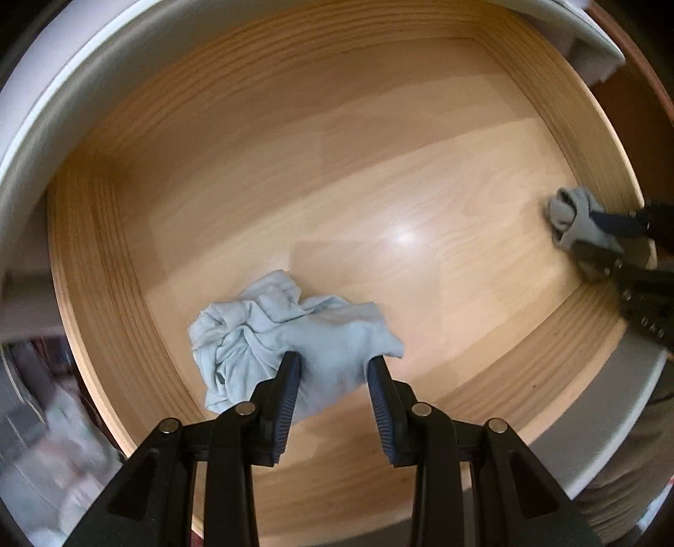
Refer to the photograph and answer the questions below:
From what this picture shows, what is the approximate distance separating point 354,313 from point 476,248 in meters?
0.09

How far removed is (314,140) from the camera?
0.450 feet

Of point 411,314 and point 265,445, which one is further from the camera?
point 411,314

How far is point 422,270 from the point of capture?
0.471 ft

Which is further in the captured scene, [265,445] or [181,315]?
[181,315]

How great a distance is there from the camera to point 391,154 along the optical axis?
0.456ft

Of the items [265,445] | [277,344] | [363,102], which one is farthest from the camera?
[363,102]

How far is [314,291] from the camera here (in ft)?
0.47

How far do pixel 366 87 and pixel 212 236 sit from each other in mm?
143

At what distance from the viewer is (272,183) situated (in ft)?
0.46

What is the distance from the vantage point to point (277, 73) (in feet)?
0.43

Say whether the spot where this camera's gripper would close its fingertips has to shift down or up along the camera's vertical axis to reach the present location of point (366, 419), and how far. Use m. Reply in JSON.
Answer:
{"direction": "down", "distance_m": 0.045}

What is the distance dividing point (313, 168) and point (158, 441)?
15.0 centimetres

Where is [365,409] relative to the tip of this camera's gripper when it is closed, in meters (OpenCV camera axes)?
(0.021, 0.037, 0.018)

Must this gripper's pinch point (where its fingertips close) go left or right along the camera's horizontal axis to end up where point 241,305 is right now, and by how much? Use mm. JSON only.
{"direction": "left", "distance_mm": 42}

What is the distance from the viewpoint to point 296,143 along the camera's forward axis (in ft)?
0.45

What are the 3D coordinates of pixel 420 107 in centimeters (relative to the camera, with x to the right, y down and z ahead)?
(6.0, -12.6, 13.6)

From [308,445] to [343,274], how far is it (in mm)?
114

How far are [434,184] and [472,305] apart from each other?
7.8cm

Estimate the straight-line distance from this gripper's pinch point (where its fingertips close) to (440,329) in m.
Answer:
0.07

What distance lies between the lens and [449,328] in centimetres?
14.5

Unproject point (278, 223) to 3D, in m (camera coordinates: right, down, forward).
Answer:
(-0.030, -0.039, 0.142)

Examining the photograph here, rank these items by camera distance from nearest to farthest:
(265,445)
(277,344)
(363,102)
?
(265,445) < (277,344) < (363,102)

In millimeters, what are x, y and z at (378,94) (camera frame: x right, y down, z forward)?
(31, -134, 135)

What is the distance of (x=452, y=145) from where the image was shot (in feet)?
0.45

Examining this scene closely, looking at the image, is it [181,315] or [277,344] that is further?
[181,315]

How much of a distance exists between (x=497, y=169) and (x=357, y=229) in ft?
0.37
